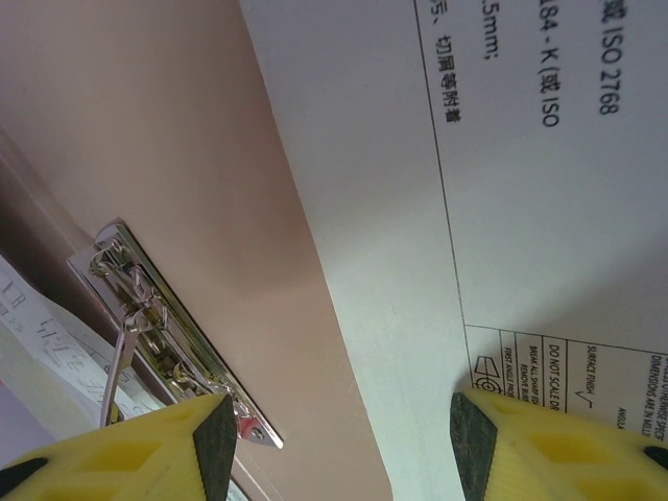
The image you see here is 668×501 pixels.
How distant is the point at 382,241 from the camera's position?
7.8cm

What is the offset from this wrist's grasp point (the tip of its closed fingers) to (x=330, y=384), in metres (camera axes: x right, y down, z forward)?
(-0.004, 0.001, 0.020)

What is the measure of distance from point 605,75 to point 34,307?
29.3 centimetres

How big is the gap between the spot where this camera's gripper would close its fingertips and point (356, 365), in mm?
13

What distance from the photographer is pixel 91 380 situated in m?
0.269

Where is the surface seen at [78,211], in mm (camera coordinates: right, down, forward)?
(-90, -14, 140)

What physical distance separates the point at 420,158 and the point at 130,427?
0.229 feet

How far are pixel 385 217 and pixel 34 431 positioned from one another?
774 mm

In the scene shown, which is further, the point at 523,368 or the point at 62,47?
the point at 62,47

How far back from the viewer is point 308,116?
2.83 inches

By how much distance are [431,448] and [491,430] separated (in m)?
0.038

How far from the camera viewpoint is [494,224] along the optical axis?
6.4cm

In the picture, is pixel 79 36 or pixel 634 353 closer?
pixel 634 353

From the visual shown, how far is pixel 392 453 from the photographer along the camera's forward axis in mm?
115

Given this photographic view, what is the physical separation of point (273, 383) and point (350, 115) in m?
0.093

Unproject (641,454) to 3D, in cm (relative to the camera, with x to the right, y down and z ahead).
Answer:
(4.6, 3.1, 6.1)

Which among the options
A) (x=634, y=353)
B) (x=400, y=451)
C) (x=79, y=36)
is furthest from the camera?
(x=400, y=451)

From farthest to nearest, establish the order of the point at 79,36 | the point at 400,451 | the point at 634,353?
the point at 400,451 → the point at 79,36 → the point at 634,353

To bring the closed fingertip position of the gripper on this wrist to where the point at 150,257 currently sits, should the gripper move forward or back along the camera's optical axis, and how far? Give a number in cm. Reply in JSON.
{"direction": "forward", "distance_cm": 3.6}

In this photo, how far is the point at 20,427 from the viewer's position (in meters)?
0.608

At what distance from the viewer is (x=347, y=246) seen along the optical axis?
83 mm

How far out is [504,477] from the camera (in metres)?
0.066

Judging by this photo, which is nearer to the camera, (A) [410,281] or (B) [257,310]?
(A) [410,281]

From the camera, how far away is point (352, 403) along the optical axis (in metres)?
0.113

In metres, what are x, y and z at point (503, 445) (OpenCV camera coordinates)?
(0.027, 0.032, 0.066)

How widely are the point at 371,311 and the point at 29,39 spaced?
0.362 feet

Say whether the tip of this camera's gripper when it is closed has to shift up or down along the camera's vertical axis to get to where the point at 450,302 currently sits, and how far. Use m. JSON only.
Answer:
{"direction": "up", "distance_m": 0.027}
